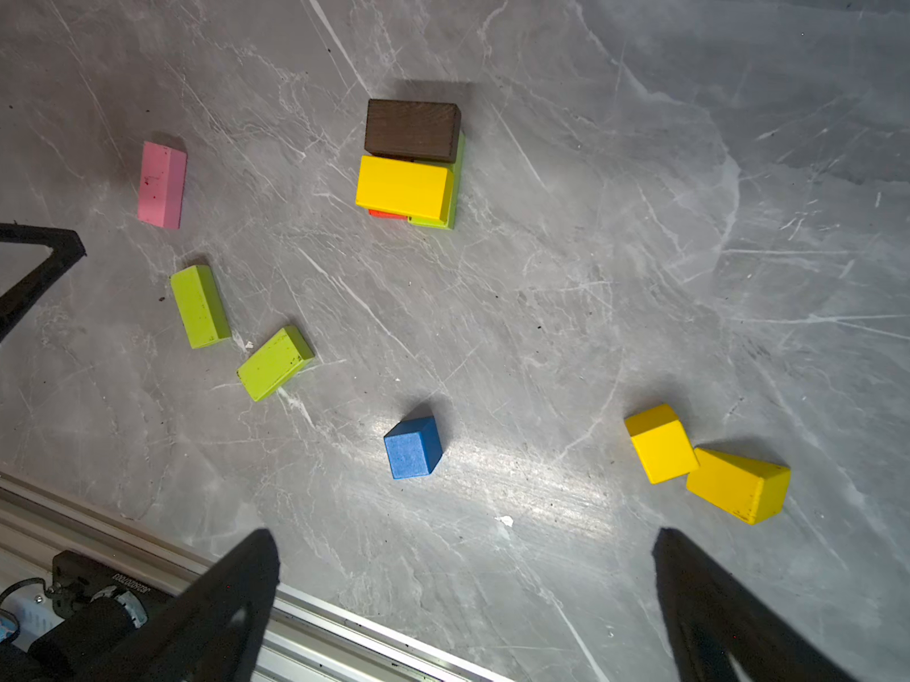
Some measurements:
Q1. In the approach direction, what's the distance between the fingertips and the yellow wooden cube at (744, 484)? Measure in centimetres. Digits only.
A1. 9.9

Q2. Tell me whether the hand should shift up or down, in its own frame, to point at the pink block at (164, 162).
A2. up

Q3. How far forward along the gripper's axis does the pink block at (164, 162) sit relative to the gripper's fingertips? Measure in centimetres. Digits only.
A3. 27.3

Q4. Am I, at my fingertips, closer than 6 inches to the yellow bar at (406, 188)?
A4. Nope

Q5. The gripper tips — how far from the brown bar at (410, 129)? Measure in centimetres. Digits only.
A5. 22.7

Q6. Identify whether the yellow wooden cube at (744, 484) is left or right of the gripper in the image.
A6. right

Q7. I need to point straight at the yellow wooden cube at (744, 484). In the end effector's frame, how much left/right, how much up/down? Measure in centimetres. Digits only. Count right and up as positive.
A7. [16.6, -8.9]

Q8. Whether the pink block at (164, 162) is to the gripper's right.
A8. Nope

